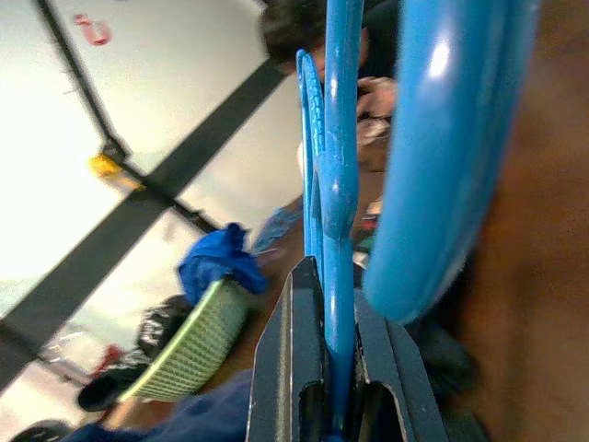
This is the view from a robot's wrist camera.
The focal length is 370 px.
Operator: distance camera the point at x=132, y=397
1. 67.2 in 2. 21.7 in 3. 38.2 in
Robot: 2. 21.7 in
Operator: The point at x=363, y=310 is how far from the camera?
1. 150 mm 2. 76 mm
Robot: 2. 76 mm
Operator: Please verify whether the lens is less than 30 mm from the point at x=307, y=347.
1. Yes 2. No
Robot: 2. No
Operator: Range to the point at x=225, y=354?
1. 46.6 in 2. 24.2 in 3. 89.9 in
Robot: 2. 24.2 in
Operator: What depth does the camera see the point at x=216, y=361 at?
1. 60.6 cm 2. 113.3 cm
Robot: 1. 60.6 cm
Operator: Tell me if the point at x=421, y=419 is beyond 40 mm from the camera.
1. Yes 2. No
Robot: 1. Yes
